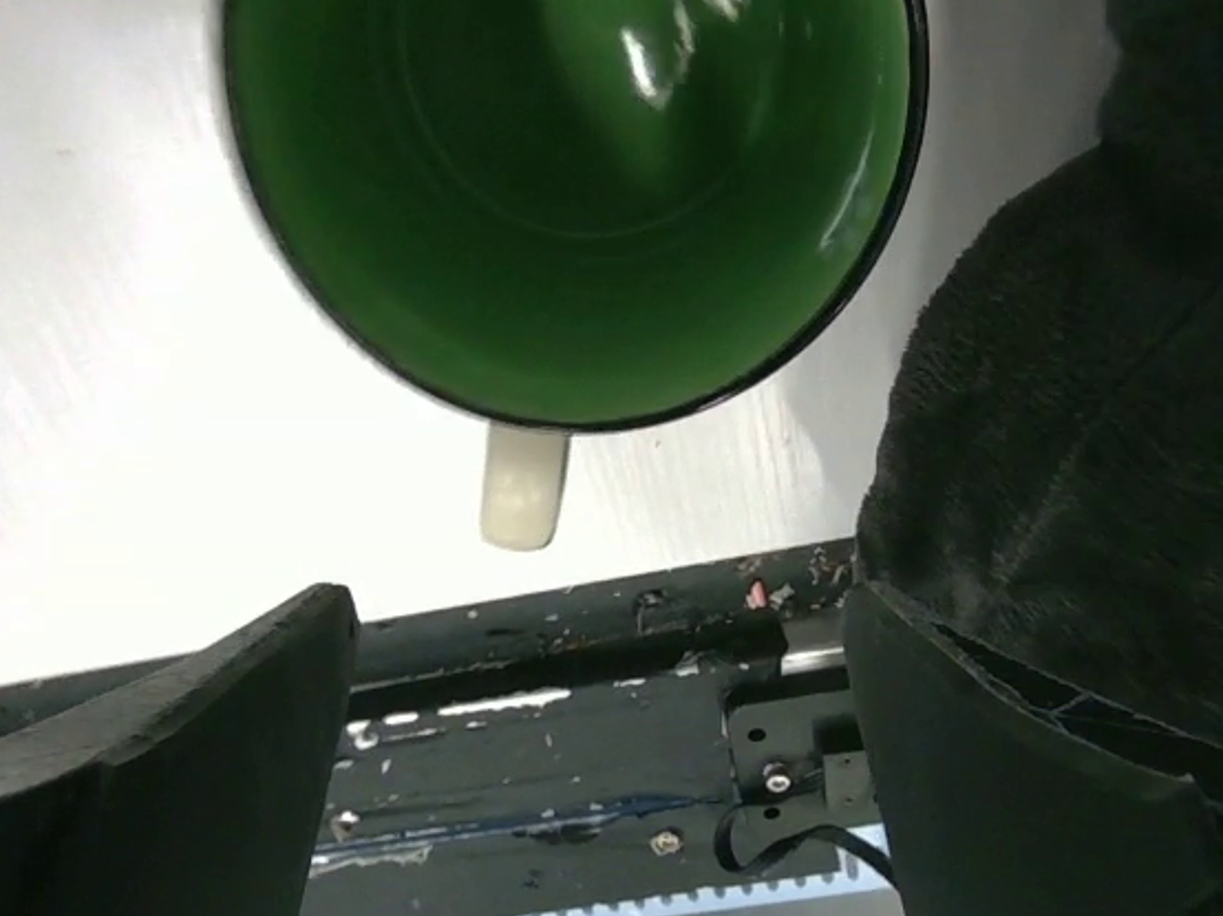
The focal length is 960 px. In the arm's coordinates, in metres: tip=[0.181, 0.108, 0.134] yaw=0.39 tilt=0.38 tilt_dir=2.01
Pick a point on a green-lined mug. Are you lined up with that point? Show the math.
Green-lined mug: pixel (581, 148)
Going straight down, the gripper lands at: (610, 321)
Gap right in the image ~ -0.008 m
Gap up in the image ~ 0.047 m
Image right, in the arm's axes = (cos(yaw), sin(yaw)) = (cos(0.39), sin(0.39)) = (0.925, 0.380)
Image up, in the arm's axes = (-sin(yaw), cos(yaw)) = (-0.380, 0.925)
Move = gap right * image right + gap up * image up = -0.008 * (0.925, 0.380) + 0.047 * (-0.380, 0.925) = (-0.025, 0.040) m
Goal = tip + move = (0.181, 0.108) + (-0.025, 0.040) = (0.156, 0.148) m
Distance to move = sqrt((-0.025)**2 + 0.040**2) = 0.047 m
Lined up (within 0.02 m)? 0.047 >= 0.02, so no
